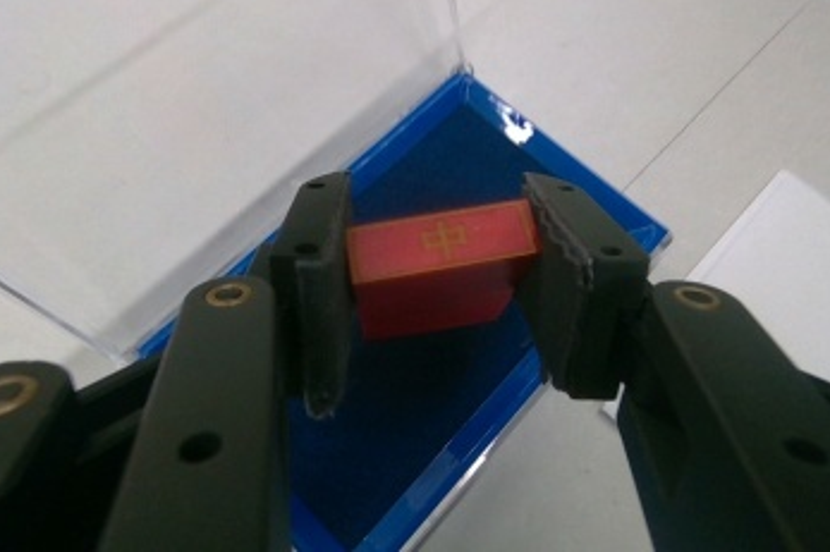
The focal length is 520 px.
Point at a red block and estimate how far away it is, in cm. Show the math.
Position in the image: (438, 264)
Edge pixels: (355, 285), (534, 255)
Apparent size = sqrt((534 - 355)^2 + (285 - 255)^2) = 181 px
True size: about 3.4 cm
Distance from the camera = focal length * true size / apparent size = 520 * 3.4 / 181 = 9.8 cm
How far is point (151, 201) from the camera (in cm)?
16.8
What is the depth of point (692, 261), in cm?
16.6
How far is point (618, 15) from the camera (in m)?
0.20
